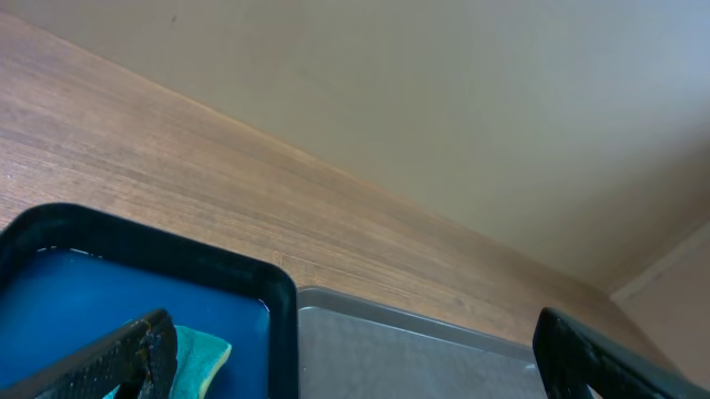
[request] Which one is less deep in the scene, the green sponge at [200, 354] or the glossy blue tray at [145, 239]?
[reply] The green sponge is nearer.
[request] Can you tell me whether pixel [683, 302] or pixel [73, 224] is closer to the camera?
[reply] Pixel [73, 224], it seems.
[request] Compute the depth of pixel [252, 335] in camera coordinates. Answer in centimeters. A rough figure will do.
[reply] Roughly 28 centimetres from the viewpoint.
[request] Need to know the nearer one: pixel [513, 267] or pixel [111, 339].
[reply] I'd say pixel [111, 339].
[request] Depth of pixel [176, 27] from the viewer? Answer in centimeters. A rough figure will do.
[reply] I'd say 50 centimetres.
